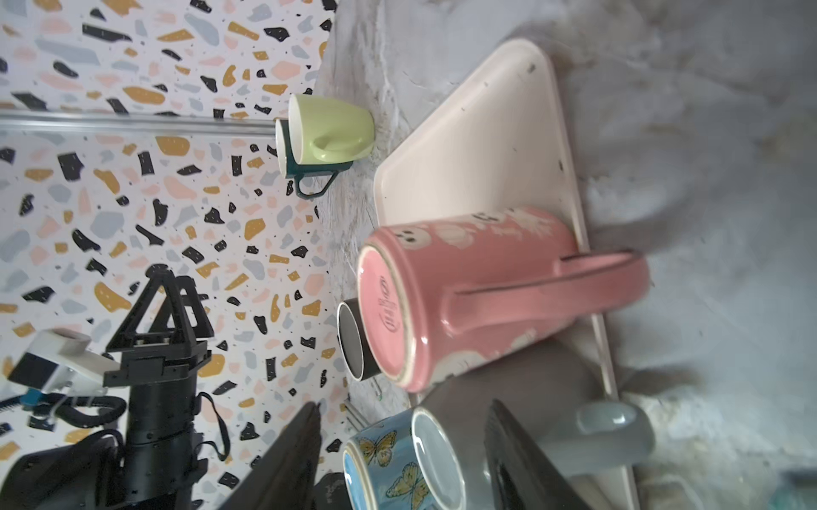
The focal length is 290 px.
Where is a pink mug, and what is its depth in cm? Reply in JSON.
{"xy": [477, 300], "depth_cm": 12.5}
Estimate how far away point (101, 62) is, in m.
0.51
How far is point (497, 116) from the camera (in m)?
0.21
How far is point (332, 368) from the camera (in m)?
0.80
